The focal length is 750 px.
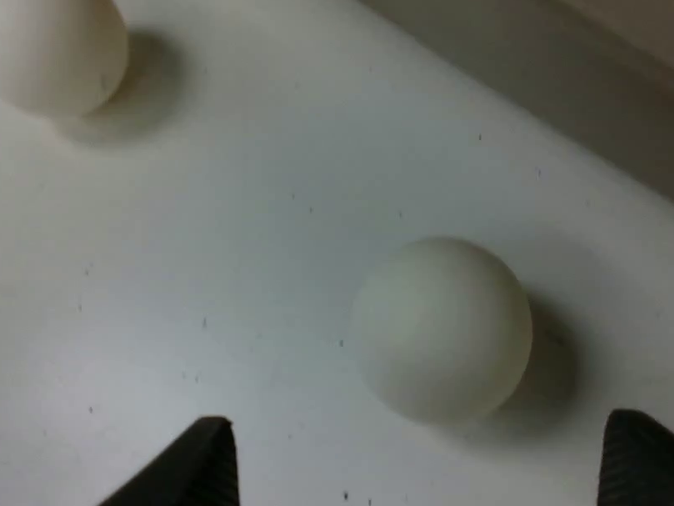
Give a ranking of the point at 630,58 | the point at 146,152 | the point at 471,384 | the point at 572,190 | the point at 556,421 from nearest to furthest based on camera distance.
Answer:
the point at 630,58 < the point at 471,384 < the point at 556,421 < the point at 572,190 < the point at 146,152

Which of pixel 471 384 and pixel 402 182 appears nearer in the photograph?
pixel 471 384

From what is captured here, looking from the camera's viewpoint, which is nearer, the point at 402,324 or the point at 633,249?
the point at 402,324

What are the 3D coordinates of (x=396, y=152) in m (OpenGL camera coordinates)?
(0.017, 0.028, -0.213)

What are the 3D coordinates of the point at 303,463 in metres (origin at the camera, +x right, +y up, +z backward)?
(-0.008, -0.052, -0.185)

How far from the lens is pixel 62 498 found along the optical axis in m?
0.19

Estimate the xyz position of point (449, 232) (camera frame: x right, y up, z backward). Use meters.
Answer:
(0.030, 0.005, -0.201)

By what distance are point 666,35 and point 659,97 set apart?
34mm

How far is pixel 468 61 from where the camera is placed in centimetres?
20.9

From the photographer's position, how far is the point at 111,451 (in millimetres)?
194

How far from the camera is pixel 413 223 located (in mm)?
204

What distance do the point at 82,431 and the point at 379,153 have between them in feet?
0.35

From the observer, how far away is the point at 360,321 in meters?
0.17

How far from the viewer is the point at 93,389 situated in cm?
20.1

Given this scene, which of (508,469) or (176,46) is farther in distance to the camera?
(176,46)

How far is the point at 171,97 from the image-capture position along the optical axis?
9.11 inches

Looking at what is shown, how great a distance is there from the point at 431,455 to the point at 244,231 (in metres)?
0.08

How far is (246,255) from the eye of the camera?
0.21m

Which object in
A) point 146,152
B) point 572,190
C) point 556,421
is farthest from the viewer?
point 146,152

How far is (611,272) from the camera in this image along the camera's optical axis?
0.19 m

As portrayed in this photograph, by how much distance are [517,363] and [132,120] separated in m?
0.14

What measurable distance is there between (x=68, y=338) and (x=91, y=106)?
0.212 ft

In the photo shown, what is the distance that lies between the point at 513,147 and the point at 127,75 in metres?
0.12
